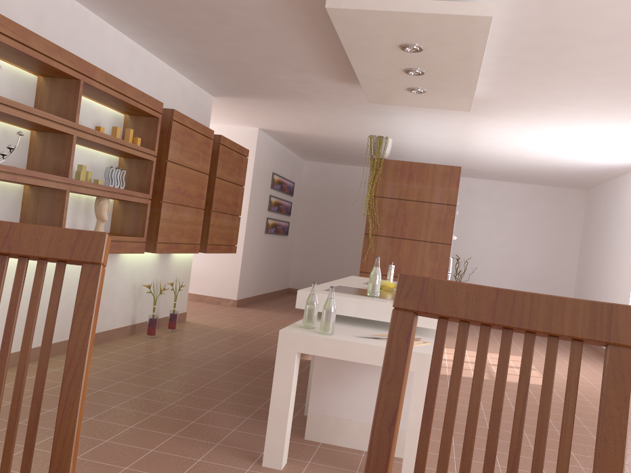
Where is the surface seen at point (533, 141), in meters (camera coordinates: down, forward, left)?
(-1.08, 6.83, -2.49)

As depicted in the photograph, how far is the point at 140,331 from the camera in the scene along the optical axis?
564 centimetres

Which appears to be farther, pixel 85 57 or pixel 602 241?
pixel 602 241

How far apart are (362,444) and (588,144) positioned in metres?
4.86

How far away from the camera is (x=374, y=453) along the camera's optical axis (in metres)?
0.86

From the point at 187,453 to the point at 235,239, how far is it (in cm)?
412

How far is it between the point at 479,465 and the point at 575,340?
2.64 metres

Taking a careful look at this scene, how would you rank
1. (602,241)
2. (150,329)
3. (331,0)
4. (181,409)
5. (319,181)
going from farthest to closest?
1. (319,181)
2. (602,241)
3. (150,329)
4. (181,409)
5. (331,0)

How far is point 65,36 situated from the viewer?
408 centimetres

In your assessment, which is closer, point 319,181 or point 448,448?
point 448,448

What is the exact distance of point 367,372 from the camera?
320cm

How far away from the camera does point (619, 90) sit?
14.8 feet

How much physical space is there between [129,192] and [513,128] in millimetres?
3986

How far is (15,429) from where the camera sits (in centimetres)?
98

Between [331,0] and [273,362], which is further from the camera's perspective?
[273,362]

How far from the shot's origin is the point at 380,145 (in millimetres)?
6195

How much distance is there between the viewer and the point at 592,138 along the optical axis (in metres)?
6.26

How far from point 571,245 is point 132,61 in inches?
320

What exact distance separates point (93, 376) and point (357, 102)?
3.60 metres

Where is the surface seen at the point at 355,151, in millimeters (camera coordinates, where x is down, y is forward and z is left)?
(-1317, 9270, -612)

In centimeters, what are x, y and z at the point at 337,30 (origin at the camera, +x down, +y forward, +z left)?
(-125, 363, -13)

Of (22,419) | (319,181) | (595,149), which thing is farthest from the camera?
(319,181)

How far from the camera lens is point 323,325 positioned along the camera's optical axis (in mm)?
2849
